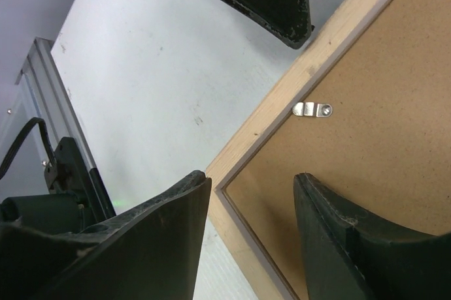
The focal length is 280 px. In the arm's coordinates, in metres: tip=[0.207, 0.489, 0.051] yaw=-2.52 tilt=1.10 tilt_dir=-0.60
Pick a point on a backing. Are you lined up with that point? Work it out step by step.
Backing: pixel (425, 118)
Spot straight below the gripper: (271, 177)
Error right in the picture ≈ 0.081 m
Error up in the picture ≈ 0.027 m
Picture right, in the arm's axes = (cos(yaw), sin(yaw)) = (cos(-2.52), sin(-2.52)) = (-0.813, -0.582)
Picture up, in the arm's axes = (-sin(yaw), cos(yaw)) = (0.582, -0.813)
Move = error right × picture right + error up × picture up = 0.081 × (-0.813, -0.582) + 0.027 × (0.582, -0.813) = (-0.050, -0.069) m
Goal = tip + move = (0.207, 0.489) + (-0.050, -0.069) = (0.157, 0.420) m
Length of the move = √((-0.050)² + (-0.069)²) = 0.085 m
Lined up (within 0.02 m)? 0.085 ≥ 0.02, so no
